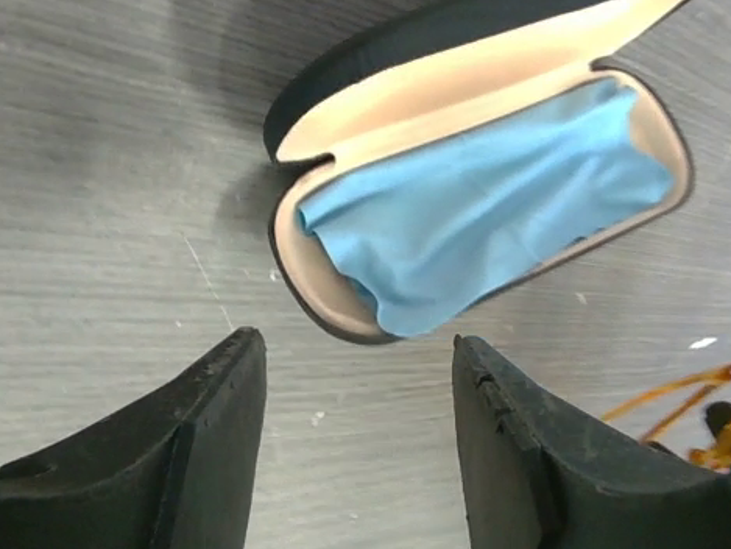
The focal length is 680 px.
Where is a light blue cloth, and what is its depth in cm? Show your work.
Position in the image: (434, 223)
Endpoints: (457, 136), (524, 272)
Size in pixels = √((524 - 457)² + (272 - 136)²) = 152 px
Real size ≈ 5.0 cm
Depth = focal length · real size / size in pixels = 680 · 5.0 / 152 = 22.4 cm
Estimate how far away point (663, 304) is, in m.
0.388
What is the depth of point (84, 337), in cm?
19.1
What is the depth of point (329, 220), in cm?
20.2
